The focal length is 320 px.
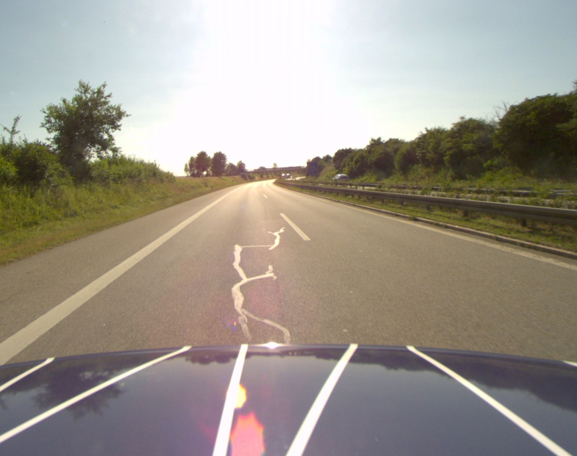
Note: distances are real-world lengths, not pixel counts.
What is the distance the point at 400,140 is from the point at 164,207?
55881mm

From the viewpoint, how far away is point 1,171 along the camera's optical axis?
39.8 feet

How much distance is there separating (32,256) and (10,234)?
552cm

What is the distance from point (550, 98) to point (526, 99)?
5.28 feet

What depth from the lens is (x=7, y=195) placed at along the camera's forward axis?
38.8 feet

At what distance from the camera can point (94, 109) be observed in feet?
71.8

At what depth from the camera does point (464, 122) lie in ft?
138

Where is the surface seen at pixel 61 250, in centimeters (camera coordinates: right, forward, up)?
(-563, 743, -59)

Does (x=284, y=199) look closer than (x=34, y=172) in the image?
No

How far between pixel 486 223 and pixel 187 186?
4285 cm

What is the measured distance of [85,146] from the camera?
2023 cm

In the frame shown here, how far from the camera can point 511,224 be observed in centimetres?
923

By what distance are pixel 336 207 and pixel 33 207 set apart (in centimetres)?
1431

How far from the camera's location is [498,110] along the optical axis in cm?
3440

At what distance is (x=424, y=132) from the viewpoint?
165ft

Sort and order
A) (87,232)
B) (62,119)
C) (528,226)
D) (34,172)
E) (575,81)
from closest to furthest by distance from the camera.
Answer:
(528,226)
(87,232)
(34,172)
(62,119)
(575,81)

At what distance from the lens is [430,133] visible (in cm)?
4759

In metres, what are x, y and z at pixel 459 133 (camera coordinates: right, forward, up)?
(20.78, 42.17, 12.01)

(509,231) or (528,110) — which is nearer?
(509,231)

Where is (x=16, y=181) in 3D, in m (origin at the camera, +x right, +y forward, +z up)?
(-12.25, 12.85, 2.02)

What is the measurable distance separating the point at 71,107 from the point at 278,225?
17.9 meters

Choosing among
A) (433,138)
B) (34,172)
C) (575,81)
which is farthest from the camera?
(433,138)

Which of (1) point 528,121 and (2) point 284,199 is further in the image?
(1) point 528,121
